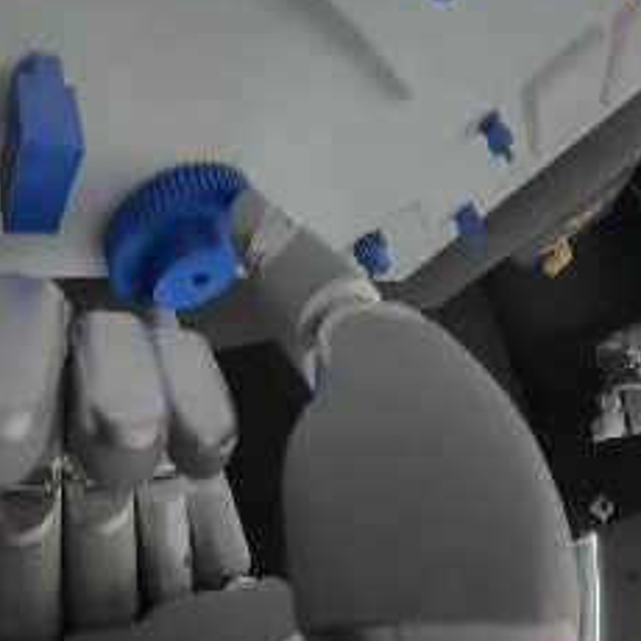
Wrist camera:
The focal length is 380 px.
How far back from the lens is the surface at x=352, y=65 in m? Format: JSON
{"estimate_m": 0.114}
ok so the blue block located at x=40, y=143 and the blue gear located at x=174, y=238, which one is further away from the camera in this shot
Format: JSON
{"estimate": "blue gear"}
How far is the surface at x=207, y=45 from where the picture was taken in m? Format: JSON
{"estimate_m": 0.083}
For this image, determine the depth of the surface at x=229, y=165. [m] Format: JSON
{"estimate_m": 0.124}
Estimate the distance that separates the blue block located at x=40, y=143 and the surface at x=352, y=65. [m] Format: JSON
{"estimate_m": 0.096}
